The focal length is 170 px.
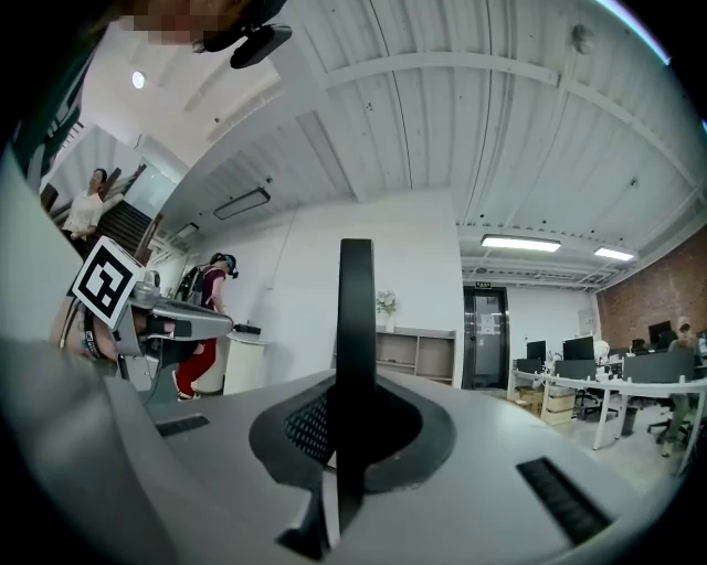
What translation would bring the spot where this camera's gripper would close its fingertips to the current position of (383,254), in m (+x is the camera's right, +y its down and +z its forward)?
(0.220, -0.274, 1.140)

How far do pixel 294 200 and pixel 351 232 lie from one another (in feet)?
3.190

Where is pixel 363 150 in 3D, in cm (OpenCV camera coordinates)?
(8.0, -131.7, 139.8)

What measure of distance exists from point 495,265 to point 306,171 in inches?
140.74

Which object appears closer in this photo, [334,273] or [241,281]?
[334,273]

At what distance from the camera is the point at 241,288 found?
1569mm

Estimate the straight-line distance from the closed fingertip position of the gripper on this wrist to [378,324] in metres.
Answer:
1.019

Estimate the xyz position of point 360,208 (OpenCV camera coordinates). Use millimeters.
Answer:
(45, -701, 1470)

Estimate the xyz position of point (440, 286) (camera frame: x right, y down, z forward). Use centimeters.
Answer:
(57.0, 2.0, 106.0)

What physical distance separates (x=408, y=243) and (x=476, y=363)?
10.513 feet

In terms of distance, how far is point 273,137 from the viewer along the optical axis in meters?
1.275

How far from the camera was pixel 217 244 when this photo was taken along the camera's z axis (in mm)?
2045

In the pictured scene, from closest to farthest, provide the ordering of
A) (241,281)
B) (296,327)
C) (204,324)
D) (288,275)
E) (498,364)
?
1. (204,324)
2. (296,327)
3. (288,275)
4. (241,281)
5. (498,364)

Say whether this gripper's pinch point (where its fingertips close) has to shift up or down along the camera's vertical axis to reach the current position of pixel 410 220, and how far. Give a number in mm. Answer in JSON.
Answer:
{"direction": "up", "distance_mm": 576}

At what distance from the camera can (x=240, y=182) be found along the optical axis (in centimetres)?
179.8

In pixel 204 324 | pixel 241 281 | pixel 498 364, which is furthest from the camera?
pixel 498 364

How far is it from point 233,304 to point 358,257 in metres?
1.956

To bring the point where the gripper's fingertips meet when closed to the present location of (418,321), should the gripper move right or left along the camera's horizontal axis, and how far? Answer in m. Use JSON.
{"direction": "right", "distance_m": 0.408}

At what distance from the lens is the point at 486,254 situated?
2346 mm

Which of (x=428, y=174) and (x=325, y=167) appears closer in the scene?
(x=428, y=174)

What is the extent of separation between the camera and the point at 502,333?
2.777 meters

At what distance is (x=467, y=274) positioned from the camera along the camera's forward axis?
2.916m

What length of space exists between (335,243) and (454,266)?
0.958 m

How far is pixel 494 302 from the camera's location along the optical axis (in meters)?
3.025

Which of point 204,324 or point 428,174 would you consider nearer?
point 204,324

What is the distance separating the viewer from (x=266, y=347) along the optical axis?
4.160 ft

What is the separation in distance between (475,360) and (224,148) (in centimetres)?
522.5
